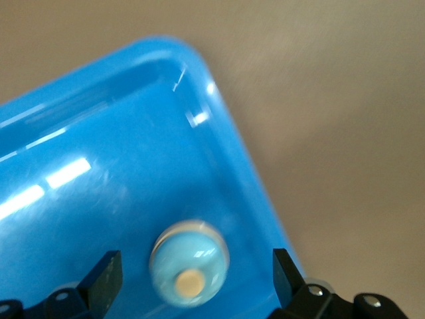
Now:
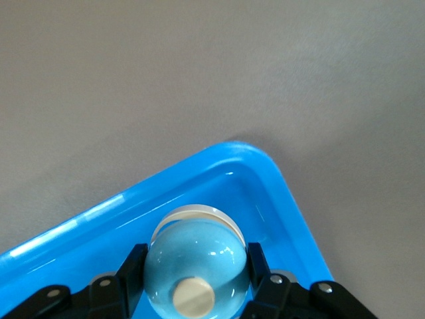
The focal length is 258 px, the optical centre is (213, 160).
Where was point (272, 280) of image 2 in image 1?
on the gripper
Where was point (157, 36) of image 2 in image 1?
out of view
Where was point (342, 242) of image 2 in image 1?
[274, 153]
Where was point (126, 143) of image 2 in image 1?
[58, 47]
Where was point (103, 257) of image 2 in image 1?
[34, 165]
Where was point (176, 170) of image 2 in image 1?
[104, 60]
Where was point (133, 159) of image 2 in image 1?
[66, 63]
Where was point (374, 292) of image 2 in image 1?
[302, 201]
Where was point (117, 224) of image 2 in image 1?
[47, 129]
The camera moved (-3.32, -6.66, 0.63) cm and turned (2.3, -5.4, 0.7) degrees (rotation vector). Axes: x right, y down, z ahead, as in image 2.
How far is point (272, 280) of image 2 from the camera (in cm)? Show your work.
Same point in image 1: it moves with the camera, so can't triangulate
Estimated depth: about 11.1 cm
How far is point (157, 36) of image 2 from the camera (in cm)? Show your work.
Same point in image 1: out of view, so can't triangulate
Estimated depth: about 20.5 cm
